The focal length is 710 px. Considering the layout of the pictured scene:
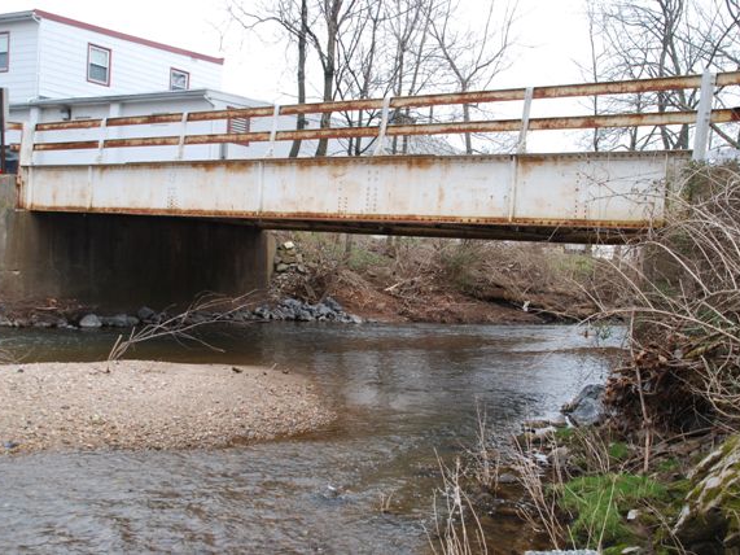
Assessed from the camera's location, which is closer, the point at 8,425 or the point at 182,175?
the point at 8,425

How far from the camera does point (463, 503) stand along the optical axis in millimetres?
6756

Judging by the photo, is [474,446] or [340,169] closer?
[474,446]

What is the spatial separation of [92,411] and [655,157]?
861 cm

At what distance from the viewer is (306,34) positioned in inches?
1001

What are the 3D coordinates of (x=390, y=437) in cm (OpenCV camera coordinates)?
(26, 202, 901)

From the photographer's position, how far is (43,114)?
2787cm

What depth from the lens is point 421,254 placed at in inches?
1076

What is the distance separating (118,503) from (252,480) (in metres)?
1.32

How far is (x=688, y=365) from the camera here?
6.71 metres

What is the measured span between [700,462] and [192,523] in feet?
14.2

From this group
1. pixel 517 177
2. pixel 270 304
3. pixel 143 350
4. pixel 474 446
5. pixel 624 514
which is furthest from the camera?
pixel 270 304

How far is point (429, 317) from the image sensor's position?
24.1 metres

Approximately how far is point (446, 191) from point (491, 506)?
268 inches

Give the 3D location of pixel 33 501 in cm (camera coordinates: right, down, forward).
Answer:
(-295, 196, 628)

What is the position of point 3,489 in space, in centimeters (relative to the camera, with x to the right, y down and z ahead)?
(-332, 192, 650)

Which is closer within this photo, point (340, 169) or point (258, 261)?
point (340, 169)

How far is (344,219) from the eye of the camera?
13.6m

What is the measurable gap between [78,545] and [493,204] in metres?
8.53

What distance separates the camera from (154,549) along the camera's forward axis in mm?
5489

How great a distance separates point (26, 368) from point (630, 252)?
342 inches

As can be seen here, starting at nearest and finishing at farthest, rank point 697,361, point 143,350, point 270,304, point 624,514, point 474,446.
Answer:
1. point 624,514
2. point 697,361
3. point 474,446
4. point 143,350
5. point 270,304

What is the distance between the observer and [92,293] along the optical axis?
19528mm
